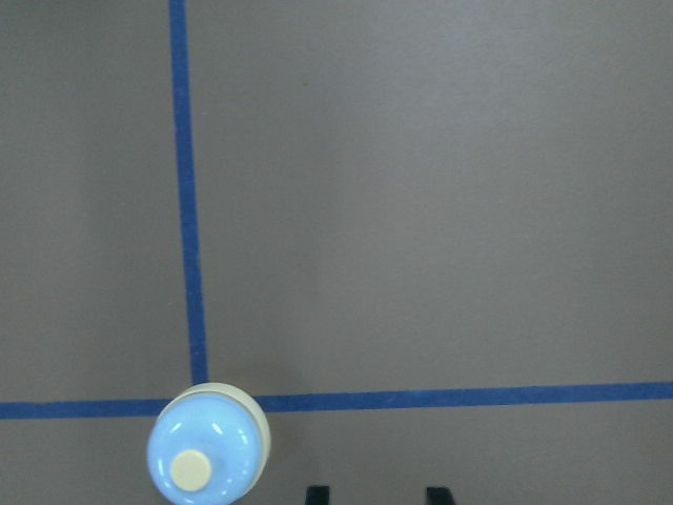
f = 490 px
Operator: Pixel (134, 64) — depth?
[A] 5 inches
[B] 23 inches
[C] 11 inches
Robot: [C]
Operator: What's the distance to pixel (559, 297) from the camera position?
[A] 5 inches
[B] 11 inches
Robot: [B]
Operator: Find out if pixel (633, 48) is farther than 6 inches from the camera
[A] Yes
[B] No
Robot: [A]
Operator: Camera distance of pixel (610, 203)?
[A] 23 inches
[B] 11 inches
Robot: [B]
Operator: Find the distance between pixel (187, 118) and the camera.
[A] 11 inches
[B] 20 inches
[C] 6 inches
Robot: [A]
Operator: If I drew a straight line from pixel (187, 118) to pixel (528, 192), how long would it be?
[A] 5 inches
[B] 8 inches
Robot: [B]
